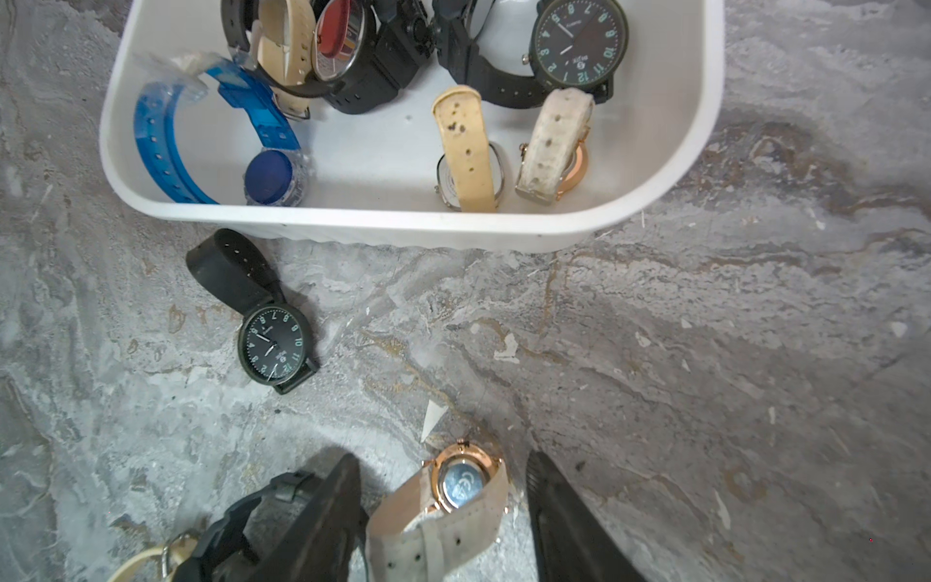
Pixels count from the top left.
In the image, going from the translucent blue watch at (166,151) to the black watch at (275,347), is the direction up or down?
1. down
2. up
1. down
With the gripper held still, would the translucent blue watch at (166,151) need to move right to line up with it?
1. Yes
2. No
1. Yes
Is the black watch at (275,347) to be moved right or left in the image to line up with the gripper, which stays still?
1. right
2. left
1. right
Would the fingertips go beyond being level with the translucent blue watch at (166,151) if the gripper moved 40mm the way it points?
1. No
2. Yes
1. No
